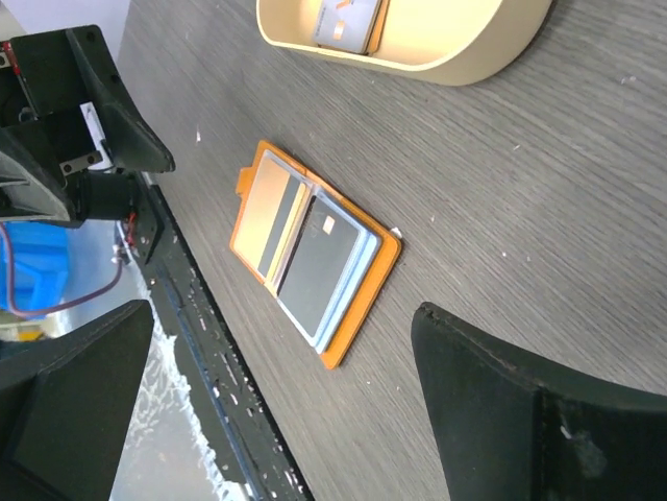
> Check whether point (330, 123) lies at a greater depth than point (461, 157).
Yes.
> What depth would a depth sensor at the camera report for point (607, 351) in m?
0.196
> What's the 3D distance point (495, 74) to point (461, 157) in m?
0.042
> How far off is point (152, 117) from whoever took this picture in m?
0.558
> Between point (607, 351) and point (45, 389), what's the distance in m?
0.203
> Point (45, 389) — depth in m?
0.079
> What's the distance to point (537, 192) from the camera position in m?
0.217
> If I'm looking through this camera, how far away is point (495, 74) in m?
0.232
